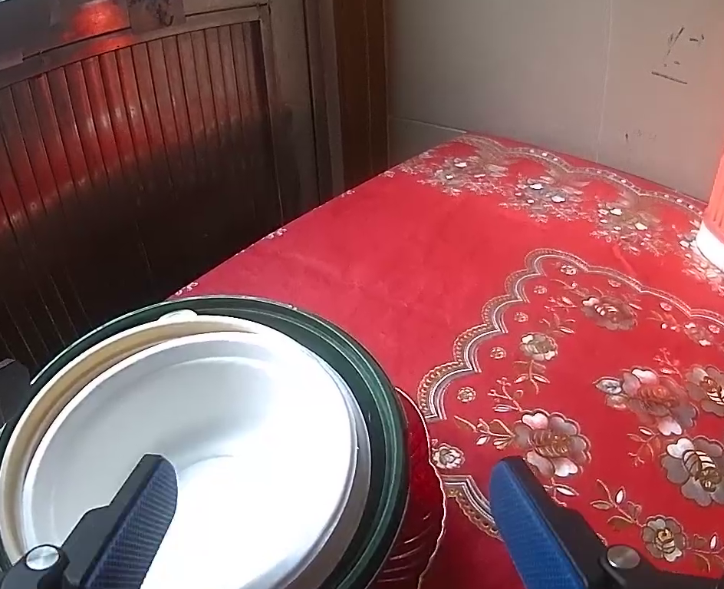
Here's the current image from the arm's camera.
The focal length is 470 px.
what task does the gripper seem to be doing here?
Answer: It seems to be stacking or unstacking bowls and plates on a table.
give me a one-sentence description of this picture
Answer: An open gripper is over a stack of dishes with a white bowl on top, next to a red floral tablecloth, with dark wood paneling and a pale wall behind.
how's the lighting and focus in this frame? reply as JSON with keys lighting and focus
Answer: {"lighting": "uneven, bright on the white bowl and dark at the left", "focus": "slightly soft"}
At what distance from the camera does the dark green rimmed dish at <384, 428> appear? Answer in meters.
Answer: about 0.164 m
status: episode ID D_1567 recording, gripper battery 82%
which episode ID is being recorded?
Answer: Episode D_1567
camera to the red plate at <426, 527> distance pls
Answer in meters.
Answer: about 0.153 m
